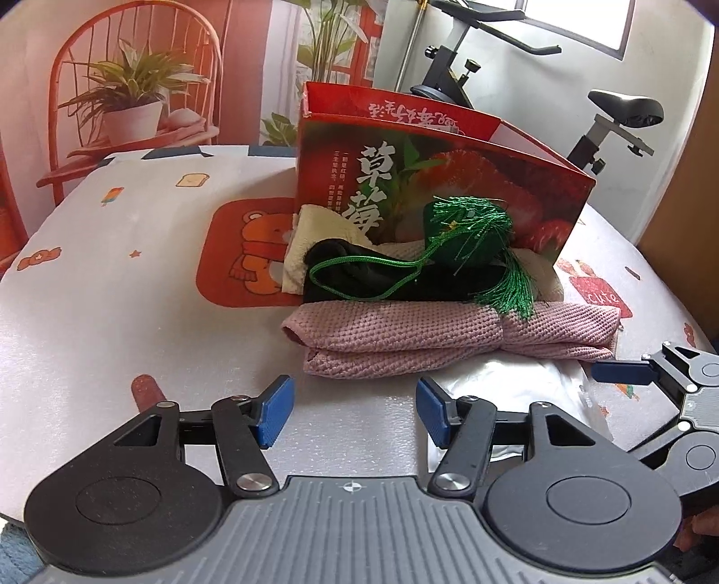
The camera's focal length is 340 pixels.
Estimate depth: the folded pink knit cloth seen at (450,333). Somewhere near 22.1 cm.
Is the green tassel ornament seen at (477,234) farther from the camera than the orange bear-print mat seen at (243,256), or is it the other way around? The orange bear-print mat is the farther one.
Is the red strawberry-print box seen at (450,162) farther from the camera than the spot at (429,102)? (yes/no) no
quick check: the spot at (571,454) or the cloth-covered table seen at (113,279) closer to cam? The spot at (571,454) sits closer.
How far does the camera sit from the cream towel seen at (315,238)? 25.1 cm or so.
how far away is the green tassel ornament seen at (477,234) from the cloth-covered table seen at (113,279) About 30.5 cm.
